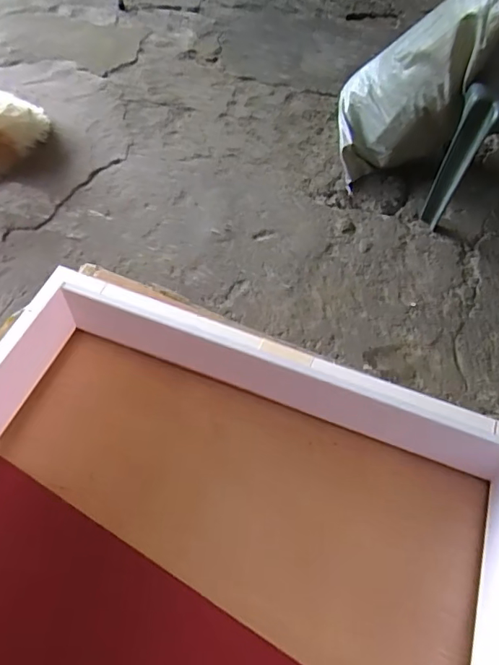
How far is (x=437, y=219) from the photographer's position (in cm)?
143.2

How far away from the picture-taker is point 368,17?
6.704 feet

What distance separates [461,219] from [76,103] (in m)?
1.369

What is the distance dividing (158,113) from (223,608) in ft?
5.757

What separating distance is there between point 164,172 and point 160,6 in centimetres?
102.8

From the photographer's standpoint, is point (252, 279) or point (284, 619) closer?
point (284, 619)

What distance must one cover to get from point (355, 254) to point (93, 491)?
1.181 meters

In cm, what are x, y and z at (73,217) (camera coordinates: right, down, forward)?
(-52.6, -34.4, 151.4)

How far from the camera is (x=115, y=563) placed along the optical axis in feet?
1.051

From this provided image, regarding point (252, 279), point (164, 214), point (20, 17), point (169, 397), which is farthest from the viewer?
point (20, 17)

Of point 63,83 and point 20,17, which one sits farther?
point 20,17

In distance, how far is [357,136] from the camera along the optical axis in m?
1.517

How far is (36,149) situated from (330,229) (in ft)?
3.286

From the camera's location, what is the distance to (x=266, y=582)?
0.315 m

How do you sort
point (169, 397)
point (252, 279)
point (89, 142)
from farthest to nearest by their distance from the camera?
point (89, 142) > point (252, 279) > point (169, 397)

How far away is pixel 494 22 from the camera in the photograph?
1066mm

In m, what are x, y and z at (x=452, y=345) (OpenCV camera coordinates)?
(0.503, 0.031, 1.266)

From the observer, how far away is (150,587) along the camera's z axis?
0.315 meters

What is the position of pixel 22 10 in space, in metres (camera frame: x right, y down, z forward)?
(-0.942, -1.339, 2.054)

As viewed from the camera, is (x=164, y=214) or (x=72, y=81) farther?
(x=72, y=81)

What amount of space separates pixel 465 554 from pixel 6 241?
1.437m

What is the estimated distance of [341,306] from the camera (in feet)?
4.295

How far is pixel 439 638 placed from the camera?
0.303 metres
